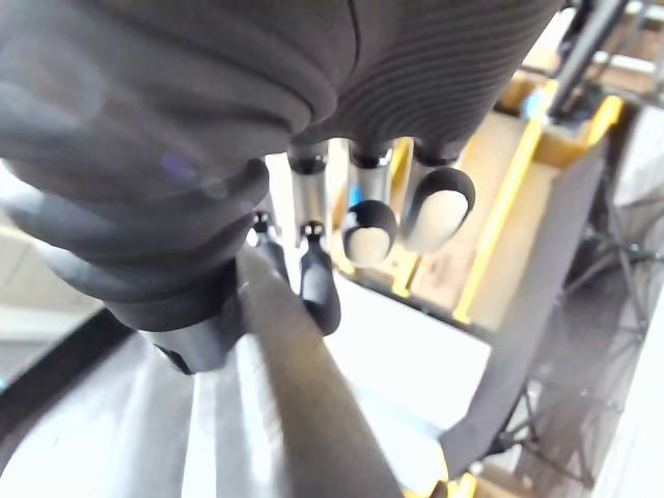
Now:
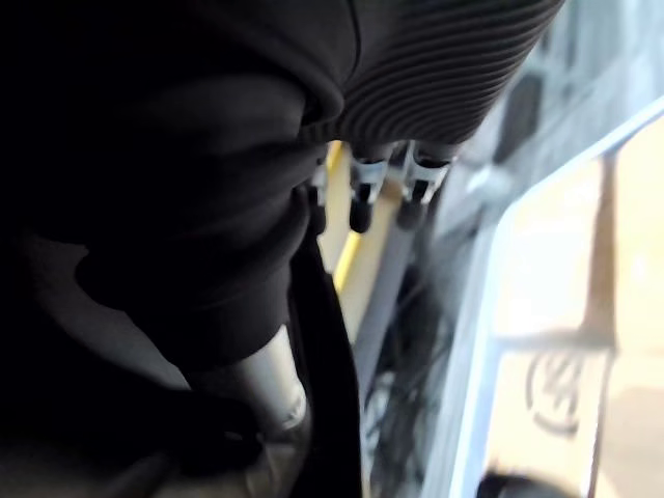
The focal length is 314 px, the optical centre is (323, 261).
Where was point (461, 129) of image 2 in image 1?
on the gripper
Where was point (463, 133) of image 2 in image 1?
on the gripper
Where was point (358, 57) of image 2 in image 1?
on the gripper
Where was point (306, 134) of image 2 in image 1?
on the gripper
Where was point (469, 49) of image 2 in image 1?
on the gripper
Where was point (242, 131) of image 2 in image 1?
on the gripper
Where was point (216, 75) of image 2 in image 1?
on the gripper
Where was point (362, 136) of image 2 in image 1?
on the gripper
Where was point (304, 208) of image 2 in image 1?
on the gripper
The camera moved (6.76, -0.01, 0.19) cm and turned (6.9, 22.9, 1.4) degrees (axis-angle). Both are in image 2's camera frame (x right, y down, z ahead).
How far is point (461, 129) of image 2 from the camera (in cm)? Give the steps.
Match in image 1: it moves with the camera, so can't triangulate
Estimated depth ≈ 9.1 cm
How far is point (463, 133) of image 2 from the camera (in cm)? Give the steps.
Match in image 1: it moves with the camera, so can't triangulate
Estimated depth ≈ 9.3 cm
